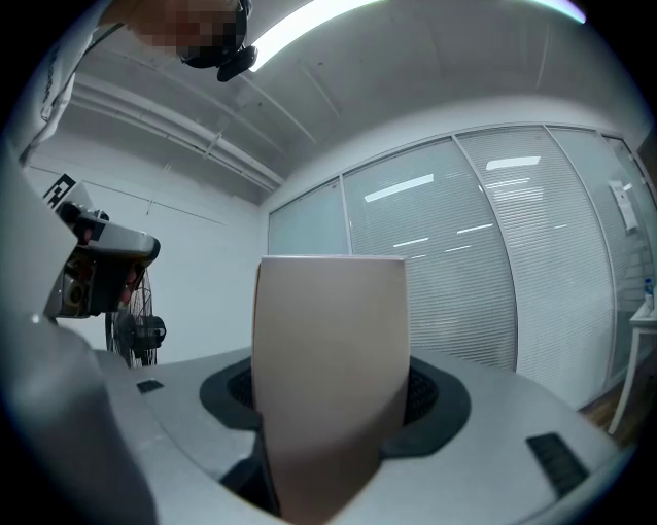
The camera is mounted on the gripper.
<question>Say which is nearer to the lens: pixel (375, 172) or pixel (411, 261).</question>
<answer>pixel (411, 261)</answer>
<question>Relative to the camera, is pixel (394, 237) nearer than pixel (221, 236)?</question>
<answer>Yes</answer>
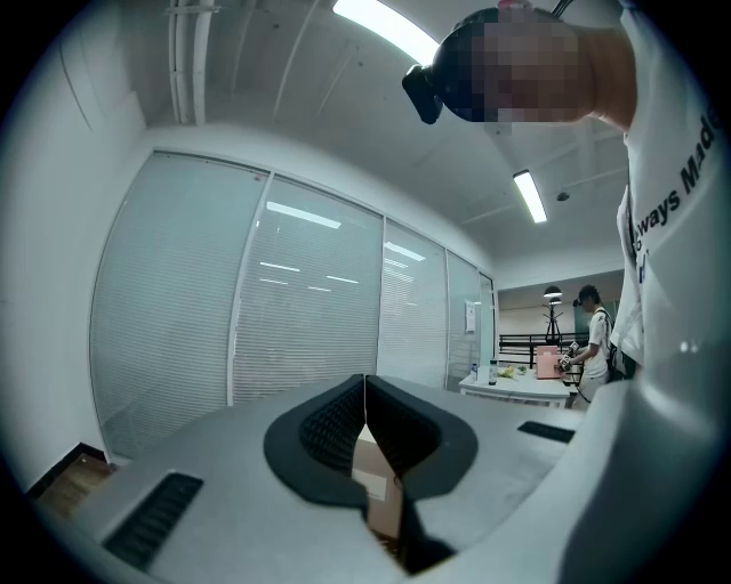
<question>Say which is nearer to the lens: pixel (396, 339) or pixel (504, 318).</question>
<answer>pixel (396, 339)</answer>
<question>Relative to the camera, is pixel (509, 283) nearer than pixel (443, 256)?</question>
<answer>No</answer>
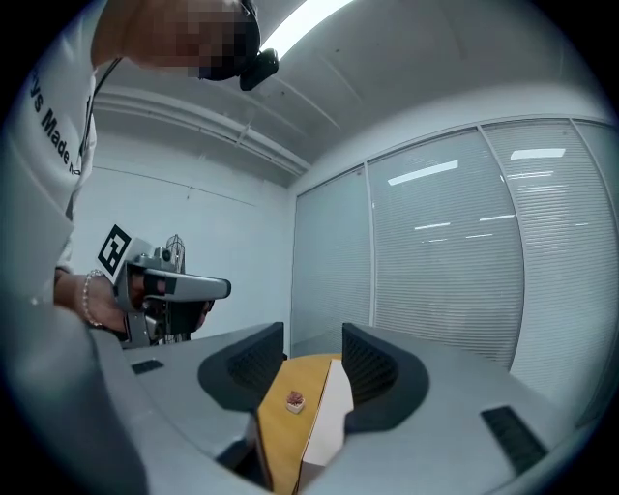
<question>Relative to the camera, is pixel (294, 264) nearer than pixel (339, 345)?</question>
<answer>No</answer>
